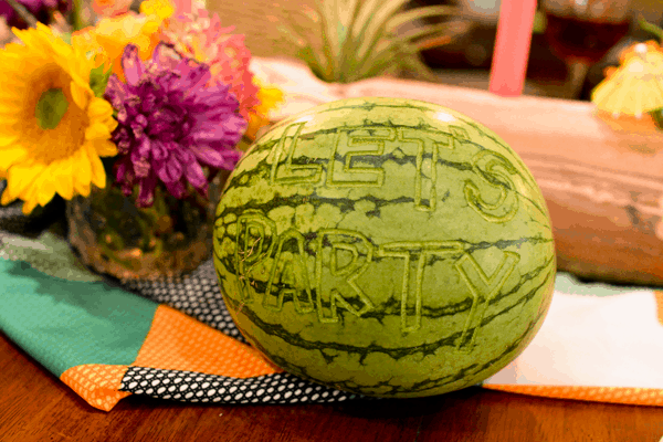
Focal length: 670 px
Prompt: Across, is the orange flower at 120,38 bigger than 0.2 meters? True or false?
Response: false

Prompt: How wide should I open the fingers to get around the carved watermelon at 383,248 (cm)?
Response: roughly 23.3 centimeters

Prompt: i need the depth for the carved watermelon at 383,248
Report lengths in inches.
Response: roughly 17.5 inches

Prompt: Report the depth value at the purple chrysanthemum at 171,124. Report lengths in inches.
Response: roughly 20.8 inches

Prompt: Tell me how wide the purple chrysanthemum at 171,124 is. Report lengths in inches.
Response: roughly 3.9 inches

